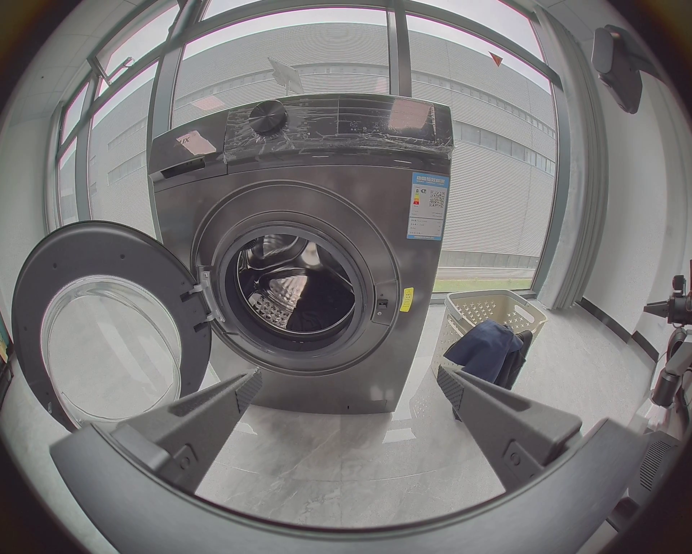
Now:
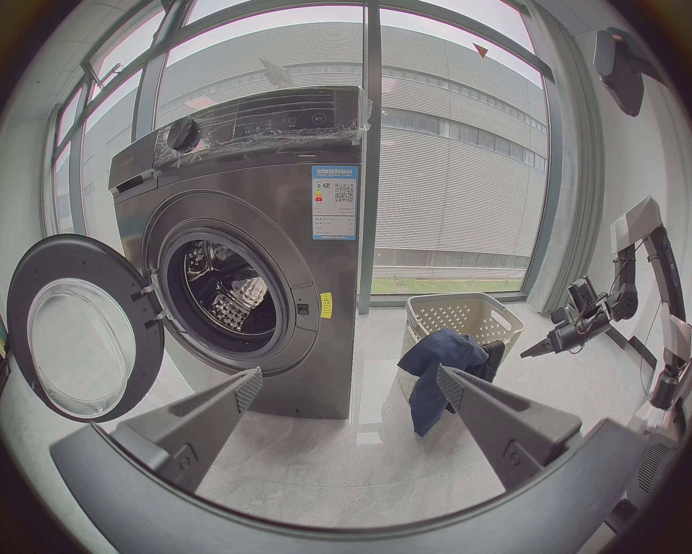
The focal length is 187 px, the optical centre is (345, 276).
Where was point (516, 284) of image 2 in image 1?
[520, 283]
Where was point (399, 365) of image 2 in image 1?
[445, 356]
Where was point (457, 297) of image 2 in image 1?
[486, 293]
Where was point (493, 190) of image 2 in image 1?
[507, 194]
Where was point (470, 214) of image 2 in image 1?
[487, 217]
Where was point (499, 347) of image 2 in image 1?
[528, 336]
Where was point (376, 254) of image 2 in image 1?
hidden
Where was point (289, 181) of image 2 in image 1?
[392, 184]
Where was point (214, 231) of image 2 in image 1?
[301, 226]
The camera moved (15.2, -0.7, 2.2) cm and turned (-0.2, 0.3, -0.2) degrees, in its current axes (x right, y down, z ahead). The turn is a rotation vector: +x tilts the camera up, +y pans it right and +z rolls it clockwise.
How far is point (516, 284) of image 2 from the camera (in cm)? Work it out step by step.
Same point in image 1: (520, 283)
Lens distortion: too large to triangulate
Depth by eye ≈ 126.8 cm
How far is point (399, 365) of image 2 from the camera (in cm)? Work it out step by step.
Same point in image 1: (445, 356)
Lens distortion: too large to triangulate
Depth by eye ≈ 48.9 cm
